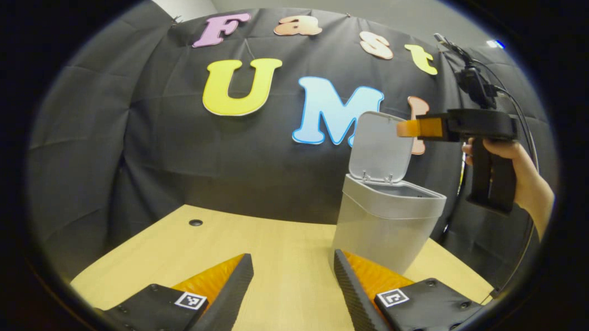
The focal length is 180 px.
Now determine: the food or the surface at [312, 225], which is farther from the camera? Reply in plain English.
I can't tell, because I don't see any food.
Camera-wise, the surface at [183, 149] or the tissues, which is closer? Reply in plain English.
No tissues in view, so I can't say.
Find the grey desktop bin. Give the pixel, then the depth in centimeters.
[386, 225], 28.8 centimeters
